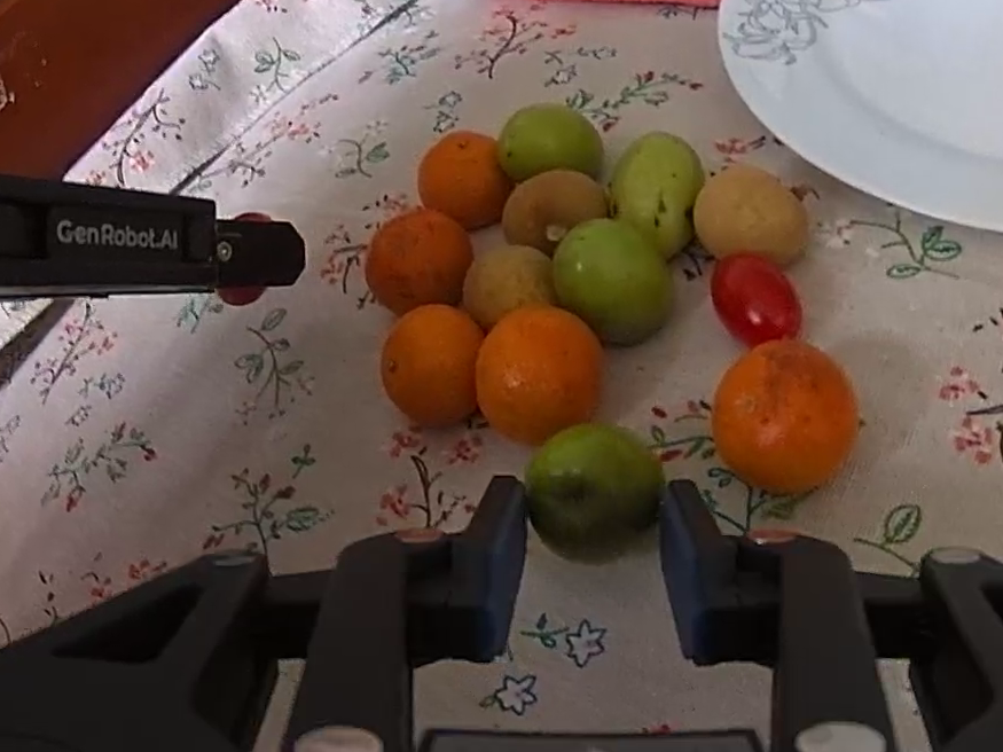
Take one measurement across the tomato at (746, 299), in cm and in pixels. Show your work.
Actual size ≈ 2.0 cm
Endpoints: (714, 306), (795, 289)
Apparent size = √((795 - 714)² + (306 - 289)²) = 83 px
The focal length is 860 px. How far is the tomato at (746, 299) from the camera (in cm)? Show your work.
Depth = focal length × actual size / apparent size = 860 × 2.0 / 83 = 20.7 cm
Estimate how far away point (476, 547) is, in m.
0.10
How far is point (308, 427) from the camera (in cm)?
23.7
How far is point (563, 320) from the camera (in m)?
0.20
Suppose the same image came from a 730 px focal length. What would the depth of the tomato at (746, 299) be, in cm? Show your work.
Depth = focal length × actual size / apparent size = 730 × 2.0 / 83 = 17.6 cm
